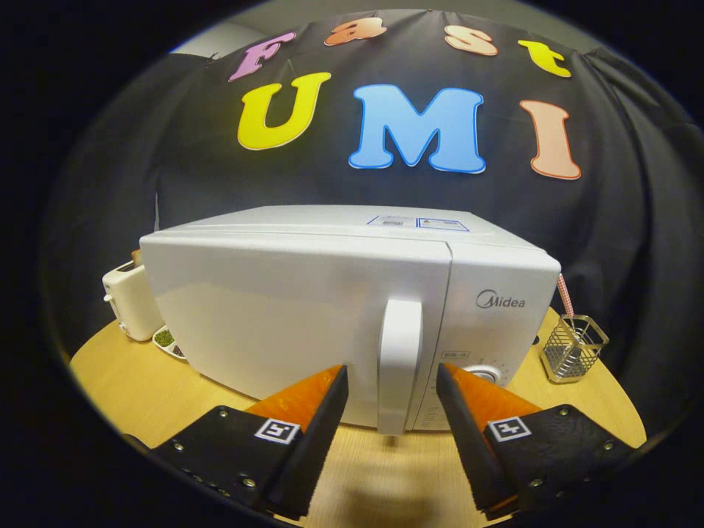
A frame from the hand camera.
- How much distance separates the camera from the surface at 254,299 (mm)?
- Somewhere near 155 millimetres.
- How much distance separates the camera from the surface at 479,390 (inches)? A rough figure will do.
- 4 inches.
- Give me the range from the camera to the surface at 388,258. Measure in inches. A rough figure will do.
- Depth: 5 inches.
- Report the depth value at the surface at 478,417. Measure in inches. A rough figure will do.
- The surface at 478,417 sits about 3 inches away.
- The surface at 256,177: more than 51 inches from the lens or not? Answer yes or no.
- No.
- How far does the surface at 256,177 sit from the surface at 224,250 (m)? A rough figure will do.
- Around 0.59 metres.
